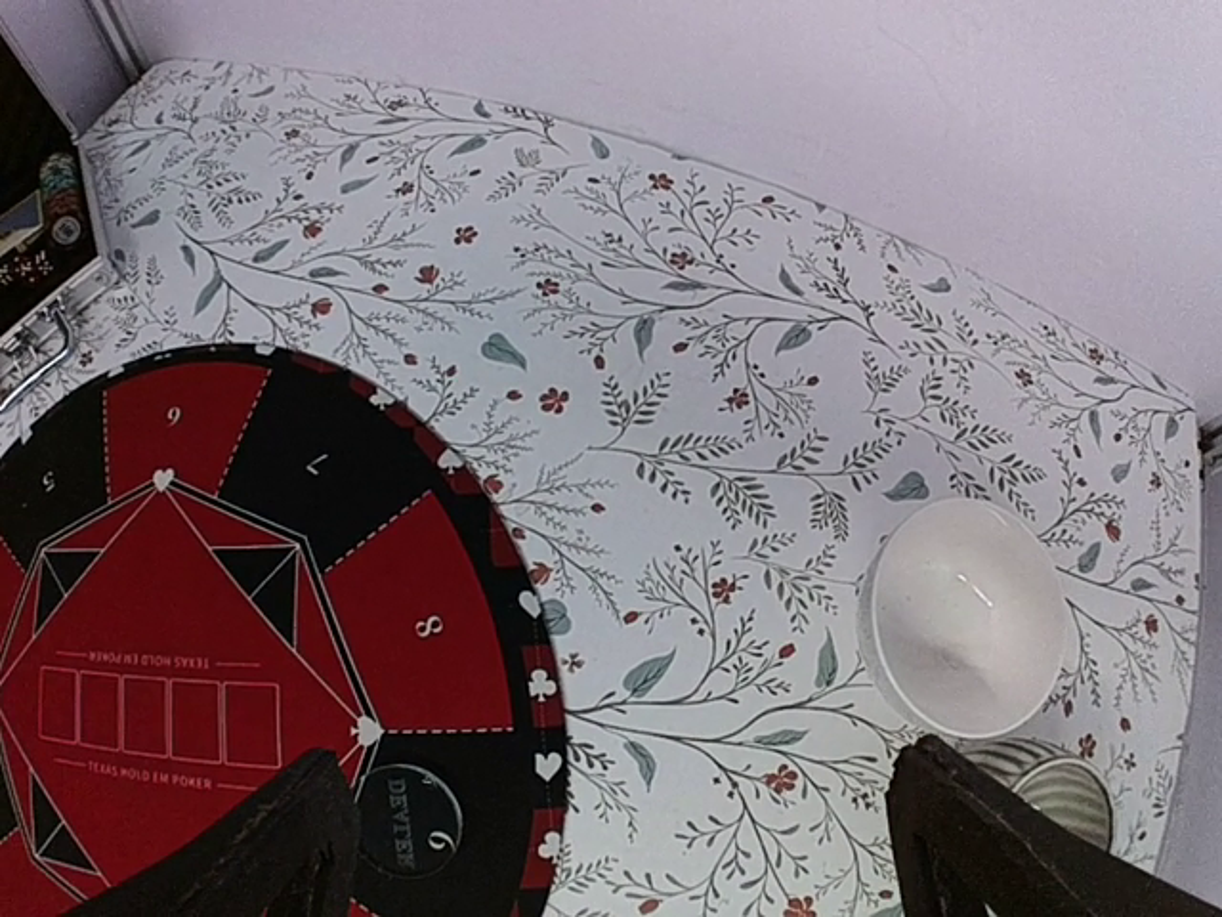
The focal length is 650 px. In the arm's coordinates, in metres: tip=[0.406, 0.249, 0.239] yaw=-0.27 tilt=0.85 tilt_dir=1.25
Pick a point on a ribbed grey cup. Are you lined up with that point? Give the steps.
Ribbed grey cup: at (1051, 778)
Spot straight below the gripper: (597, 742)
Error right in the picture ≈ 0.209 m
Error up in the picture ≈ -0.041 m
Picture right, in the arm's axes = (cos(yaw), sin(yaw)) = (cos(-0.27), sin(-0.27)) = (0.964, -0.267)
Picture up, in the arm's axes = (-sin(yaw), cos(yaw)) = (0.267, 0.964)
Move = error right · picture right + error up · picture up = 0.209 · (0.964, -0.267) + (-0.041) · (0.267, 0.964) = (0.191, -0.095) m
New position = tip + move = (0.406, 0.249) + (0.191, -0.095) = (0.597, 0.154) m
Length of the move = √(0.191² + (-0.095)²) = 0.213 m
Lined up (within 0.02 m)? 0.213 ≥ 0.02, so no
